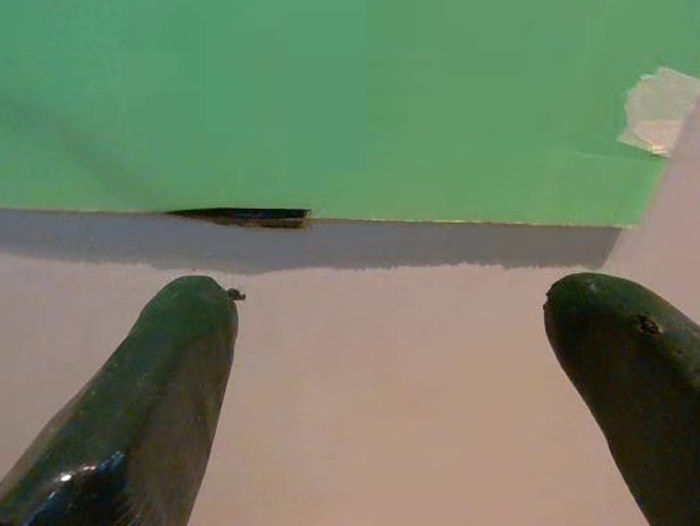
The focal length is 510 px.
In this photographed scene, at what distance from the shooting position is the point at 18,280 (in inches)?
13.10

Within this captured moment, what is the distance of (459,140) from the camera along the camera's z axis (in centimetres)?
29.7

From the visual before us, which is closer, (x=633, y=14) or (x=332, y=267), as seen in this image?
(x=633, y=14)

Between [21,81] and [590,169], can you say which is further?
[590,169]

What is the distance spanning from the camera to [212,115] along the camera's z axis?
276 millimetres

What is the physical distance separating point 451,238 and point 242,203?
14.0cm

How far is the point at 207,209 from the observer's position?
30.7cm

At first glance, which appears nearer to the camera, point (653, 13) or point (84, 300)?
point (653, 13)

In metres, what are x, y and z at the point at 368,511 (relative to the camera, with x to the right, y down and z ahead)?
(0.020, 0.261, 0.529)

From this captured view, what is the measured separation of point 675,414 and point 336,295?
0.303 metres

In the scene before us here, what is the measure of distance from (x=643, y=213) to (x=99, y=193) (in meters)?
0.355

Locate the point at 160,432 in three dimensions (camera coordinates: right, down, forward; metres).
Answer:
(-0.024, 0.022, 0.065)

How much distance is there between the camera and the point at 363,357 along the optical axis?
1.319 feet

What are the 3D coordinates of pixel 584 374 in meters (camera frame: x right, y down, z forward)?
(0.043, 0.020, 0.090)

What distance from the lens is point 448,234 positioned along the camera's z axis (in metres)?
0.343

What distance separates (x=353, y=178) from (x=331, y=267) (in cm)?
7.2

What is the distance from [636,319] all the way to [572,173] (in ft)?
0.882

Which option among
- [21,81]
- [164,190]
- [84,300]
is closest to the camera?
[21,81]

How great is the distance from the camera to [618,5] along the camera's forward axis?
0.262 meters

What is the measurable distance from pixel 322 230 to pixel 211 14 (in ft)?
0.456

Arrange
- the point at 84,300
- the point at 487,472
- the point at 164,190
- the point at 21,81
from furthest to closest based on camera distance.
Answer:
the point at 487,472 > the point at 84,300 > the point at 164,190 > the point at 21,81

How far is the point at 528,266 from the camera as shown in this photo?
0.368m

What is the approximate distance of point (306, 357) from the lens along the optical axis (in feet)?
1.299
